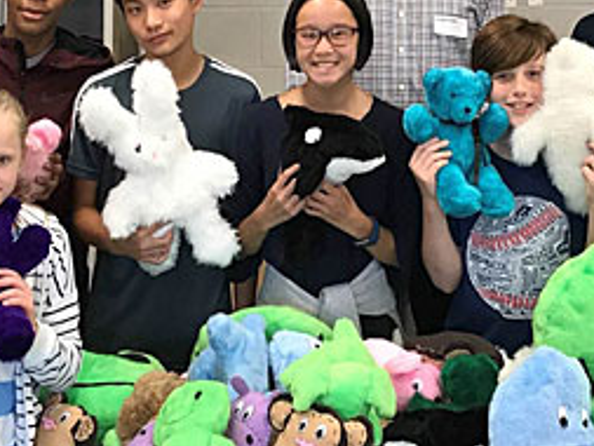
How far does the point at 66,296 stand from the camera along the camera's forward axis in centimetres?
261

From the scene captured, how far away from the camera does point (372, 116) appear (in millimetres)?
2927

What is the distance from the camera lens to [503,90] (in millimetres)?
2901

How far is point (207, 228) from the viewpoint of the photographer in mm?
2846

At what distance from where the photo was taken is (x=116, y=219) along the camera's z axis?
2.84 metres

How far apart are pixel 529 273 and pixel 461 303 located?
0.16m

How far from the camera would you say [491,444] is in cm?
242

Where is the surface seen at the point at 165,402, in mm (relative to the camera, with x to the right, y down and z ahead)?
(-233, 318, 2530)

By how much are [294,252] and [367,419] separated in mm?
584

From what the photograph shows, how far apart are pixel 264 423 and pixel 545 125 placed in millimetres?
852

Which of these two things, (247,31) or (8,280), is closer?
(8,280)

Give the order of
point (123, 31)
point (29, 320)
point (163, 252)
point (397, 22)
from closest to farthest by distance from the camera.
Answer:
point (29, 320) < point (163, 252) < point (397, 22) < point (123, 31)

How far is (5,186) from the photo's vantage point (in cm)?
254

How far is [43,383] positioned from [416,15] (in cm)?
138

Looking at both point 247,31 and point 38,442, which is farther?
point 247,31

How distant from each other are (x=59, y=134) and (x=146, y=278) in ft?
1.14

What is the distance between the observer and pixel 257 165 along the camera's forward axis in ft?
9.73

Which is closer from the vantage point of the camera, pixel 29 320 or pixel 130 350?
pixel 29 320

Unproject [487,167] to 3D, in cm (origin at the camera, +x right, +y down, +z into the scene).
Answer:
(37, -11, 281)

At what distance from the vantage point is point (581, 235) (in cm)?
289

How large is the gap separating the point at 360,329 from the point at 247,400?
0.50 m

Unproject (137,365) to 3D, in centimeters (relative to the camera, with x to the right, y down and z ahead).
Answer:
(-31, 28, 279)

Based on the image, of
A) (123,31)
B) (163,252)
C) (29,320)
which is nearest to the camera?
(29,320)
